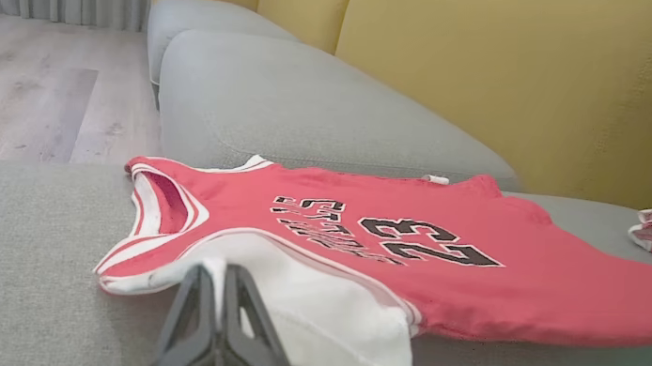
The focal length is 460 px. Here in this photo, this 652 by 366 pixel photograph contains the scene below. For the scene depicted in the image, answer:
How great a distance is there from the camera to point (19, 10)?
2997 mm

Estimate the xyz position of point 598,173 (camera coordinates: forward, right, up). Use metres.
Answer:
(0.847, 0.427, 0.011)

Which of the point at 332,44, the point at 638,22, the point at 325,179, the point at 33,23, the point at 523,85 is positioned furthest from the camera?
the point at 33,23

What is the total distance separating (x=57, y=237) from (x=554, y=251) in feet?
1.233

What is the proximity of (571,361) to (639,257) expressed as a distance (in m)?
0.242

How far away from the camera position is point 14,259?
249 mm

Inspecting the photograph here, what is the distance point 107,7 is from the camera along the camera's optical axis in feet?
10.574

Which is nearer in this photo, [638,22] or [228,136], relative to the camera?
[228,136]

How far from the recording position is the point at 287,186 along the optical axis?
1.447ft

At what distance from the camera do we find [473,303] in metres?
0.262

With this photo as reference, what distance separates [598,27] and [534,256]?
62.0 cm

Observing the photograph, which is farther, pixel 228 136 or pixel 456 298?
pixel 228 136

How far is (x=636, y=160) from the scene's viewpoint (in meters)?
0.840

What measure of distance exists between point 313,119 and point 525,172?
40.5 cm

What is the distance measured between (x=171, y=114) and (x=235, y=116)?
351 millimetres

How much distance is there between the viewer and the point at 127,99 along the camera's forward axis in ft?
5.963

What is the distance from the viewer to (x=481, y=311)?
260mm

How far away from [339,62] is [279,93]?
593 mm

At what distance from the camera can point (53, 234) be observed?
0.283 meters

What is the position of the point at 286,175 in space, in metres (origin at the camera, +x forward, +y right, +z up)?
(0.464, -0.040, 0.008)

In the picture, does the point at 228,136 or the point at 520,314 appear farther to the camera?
the point at 228,136

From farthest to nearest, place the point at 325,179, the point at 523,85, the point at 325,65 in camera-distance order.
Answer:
the point at 325,65, the point at 523,85, the point at 325,179

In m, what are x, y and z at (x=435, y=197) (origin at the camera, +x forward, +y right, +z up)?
(0.494, 0.105, -0.016)
